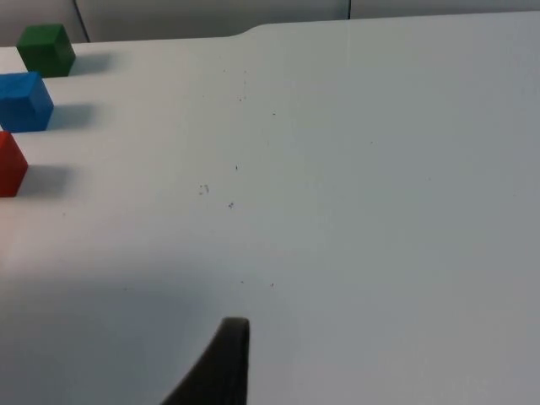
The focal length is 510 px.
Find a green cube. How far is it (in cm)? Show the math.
Pixel: (45, 49)
Endpoints: (19, 53), (73, 48)
Span in the image = √((73 − 19)² + (53 − 48)²) = 54 px
Real span ≈ 6.9 cm
Distance from the camera = focal length × real span / span in the image = 510 × 6.9 / 54 = 65.2 cm
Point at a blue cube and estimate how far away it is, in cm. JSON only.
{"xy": [25, 102], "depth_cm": 58.8}
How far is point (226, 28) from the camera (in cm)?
80.5
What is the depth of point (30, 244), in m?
0.506
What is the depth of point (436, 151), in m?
0.554
